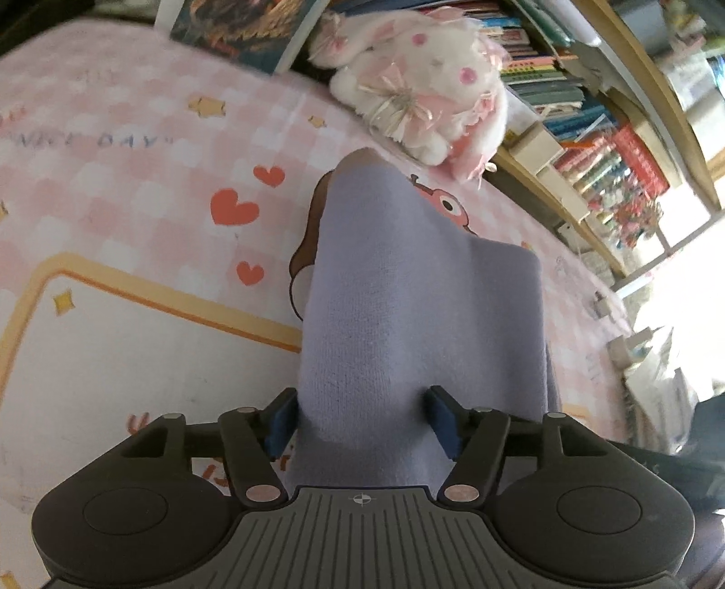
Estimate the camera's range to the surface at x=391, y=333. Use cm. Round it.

14

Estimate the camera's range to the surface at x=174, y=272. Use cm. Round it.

17

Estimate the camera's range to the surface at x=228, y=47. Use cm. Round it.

27

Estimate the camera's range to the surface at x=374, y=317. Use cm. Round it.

14

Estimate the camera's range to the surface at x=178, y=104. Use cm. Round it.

22

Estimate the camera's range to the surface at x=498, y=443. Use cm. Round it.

8

